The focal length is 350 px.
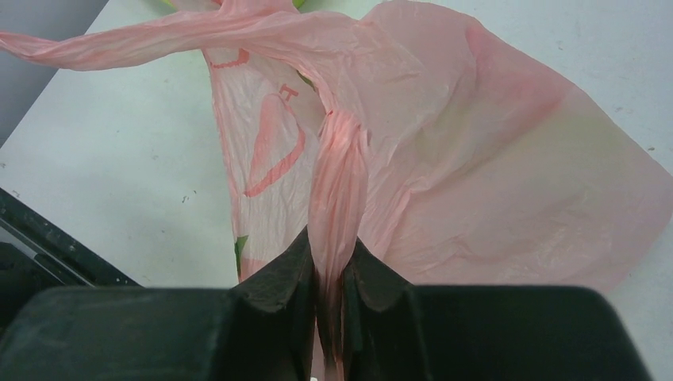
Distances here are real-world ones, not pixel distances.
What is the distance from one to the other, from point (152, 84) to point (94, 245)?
0.775 feet

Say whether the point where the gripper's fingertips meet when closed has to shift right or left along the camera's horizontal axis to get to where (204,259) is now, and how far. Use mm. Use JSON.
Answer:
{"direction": "left", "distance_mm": 142}

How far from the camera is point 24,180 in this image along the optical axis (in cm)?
50.1

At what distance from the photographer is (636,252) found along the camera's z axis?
0.907ft

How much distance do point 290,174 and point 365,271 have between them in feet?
0.427

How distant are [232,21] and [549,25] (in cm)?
34.0

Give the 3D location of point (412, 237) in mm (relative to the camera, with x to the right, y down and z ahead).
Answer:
(66, 40, 289)

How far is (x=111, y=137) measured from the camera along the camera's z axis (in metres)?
0.483

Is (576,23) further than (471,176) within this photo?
Yes

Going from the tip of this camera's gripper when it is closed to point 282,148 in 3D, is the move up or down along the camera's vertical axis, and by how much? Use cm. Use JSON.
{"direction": "up", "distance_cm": 4.5}

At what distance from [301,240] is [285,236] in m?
0.084

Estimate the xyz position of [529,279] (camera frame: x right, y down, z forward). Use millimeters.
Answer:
(159, 72, 278)

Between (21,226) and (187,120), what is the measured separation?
28.3 centimetres

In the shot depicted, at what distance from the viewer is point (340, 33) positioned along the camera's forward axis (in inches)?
9.19

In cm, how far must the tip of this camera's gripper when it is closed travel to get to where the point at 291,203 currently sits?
6.2

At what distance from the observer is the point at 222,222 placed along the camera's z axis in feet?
1.287

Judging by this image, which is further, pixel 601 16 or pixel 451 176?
pixel 601 16

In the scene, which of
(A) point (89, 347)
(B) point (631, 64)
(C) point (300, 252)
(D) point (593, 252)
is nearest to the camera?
(A) point (89, 347)

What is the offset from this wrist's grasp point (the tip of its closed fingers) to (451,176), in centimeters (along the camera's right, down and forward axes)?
(10.4, -3.0, 14.4)

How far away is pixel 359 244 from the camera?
0.114 m

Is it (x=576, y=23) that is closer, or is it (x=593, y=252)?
(x=593, y=252)

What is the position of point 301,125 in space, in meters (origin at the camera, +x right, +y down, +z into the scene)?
(-0.020, -0.041, 0.221)

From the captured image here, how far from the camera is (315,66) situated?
23.1 cm

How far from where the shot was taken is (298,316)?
2.92 inches

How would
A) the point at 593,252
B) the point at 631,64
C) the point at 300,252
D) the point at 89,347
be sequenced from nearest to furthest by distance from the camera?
1. the point at 89,347
2. the point at 300,252
3. the point at 593,252
4. the point at 631,64

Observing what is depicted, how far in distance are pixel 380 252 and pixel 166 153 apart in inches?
12.63

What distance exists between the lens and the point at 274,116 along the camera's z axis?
225 mm
